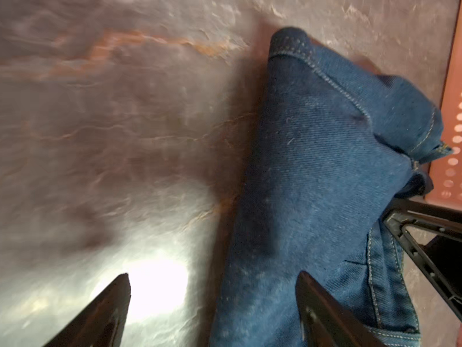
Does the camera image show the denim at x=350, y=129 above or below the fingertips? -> Above
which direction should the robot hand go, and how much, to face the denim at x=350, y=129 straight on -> Right: 0.09 m, up: 0.06 m
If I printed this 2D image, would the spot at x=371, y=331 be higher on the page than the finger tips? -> No
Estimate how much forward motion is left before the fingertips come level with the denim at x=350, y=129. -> 0.06 m
